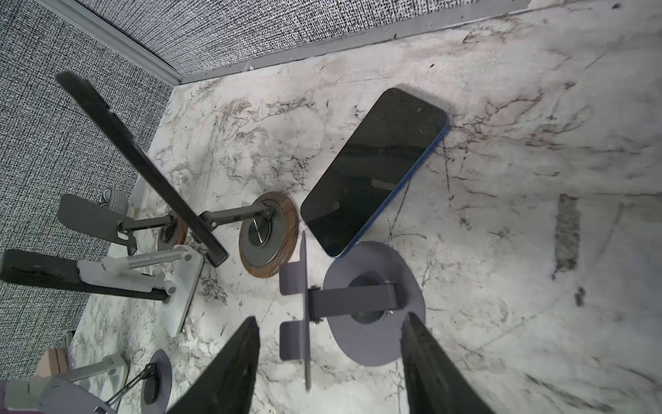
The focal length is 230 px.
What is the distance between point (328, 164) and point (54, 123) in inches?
28.87

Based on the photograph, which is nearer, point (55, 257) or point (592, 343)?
point (592, 343)

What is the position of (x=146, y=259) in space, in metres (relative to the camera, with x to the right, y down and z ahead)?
(-0.228, 0.074, 0.301)

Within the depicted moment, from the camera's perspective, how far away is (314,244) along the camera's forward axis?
0.232 metres

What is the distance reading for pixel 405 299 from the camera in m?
0.170

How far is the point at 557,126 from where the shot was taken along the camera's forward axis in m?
0.145

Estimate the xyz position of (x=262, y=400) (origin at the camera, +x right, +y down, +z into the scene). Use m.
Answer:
(-0.055, 0.178, 0.218)

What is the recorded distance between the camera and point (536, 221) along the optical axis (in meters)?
0.139

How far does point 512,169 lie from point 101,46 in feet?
2.888

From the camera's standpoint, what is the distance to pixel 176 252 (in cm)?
32.7

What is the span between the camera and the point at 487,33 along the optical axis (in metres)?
0.186

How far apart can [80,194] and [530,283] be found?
0.902m

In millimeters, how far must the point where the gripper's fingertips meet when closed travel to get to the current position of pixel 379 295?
77

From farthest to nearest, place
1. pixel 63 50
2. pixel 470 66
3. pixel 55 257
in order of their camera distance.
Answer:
pixel 63 50, pixel 55 257, pixel 470 66

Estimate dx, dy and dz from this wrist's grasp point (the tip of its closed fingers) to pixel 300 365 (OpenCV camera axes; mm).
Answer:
(-18, 88, 111)

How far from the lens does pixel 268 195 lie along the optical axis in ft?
0.920

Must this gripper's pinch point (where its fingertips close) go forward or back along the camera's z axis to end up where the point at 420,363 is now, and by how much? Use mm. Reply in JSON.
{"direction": "back", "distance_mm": 20}

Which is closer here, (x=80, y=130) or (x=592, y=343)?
(x=592, y=343)

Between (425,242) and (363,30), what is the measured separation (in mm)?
264

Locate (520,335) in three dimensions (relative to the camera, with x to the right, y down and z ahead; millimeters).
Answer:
(113, 72, 131)

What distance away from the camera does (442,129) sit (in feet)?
0.577

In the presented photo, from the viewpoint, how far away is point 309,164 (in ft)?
0.868

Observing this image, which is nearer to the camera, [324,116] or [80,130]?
[324,116]

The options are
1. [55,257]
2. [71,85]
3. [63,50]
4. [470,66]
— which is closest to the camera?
[71,85]

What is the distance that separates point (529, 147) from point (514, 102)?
0.110ft

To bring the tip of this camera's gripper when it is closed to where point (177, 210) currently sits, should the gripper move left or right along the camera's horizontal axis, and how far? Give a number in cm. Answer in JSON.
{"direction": "left", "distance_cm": 10.1}

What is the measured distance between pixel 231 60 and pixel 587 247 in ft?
1.934
